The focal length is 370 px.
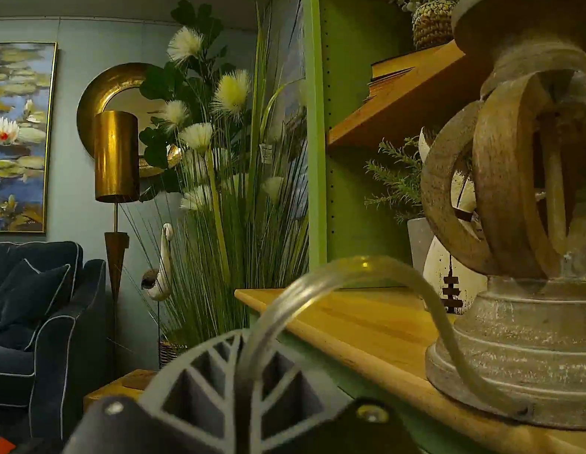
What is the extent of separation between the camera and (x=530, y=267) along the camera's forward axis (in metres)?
0.17

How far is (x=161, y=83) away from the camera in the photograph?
5.932 feet

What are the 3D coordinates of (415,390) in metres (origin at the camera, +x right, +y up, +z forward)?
(0.072, -0.093, 0.206)

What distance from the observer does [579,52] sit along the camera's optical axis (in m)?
0.18

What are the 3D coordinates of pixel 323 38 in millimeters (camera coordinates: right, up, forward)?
(73, 416, 793)

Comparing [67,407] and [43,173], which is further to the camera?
[43,173]

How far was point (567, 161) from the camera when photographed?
7.66 inches

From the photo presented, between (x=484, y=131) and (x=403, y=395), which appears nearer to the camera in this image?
(x=484, y=131)

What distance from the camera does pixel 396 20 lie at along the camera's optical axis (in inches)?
34.00

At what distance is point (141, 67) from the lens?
2145mm

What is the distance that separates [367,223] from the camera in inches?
31.04

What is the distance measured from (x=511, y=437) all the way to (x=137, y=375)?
5.013 feet

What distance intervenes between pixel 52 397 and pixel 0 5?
233.9 cm

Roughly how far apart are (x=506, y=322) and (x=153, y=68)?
2068 millimetres

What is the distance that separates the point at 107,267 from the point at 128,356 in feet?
1.82

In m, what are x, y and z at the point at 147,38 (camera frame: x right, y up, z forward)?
(-0.940, 1.265, 2.237)

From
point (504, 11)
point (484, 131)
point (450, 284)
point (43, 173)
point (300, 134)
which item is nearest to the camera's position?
point (484, 131)

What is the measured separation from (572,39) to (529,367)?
173 millimetres

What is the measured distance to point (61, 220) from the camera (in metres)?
1.95

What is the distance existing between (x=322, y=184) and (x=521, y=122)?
0.59m

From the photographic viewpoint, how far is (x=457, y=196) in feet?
1.48

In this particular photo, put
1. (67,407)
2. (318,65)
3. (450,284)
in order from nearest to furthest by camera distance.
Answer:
(450,284) → (318,65) → (67,407)

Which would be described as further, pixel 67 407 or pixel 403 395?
pixel 67 407
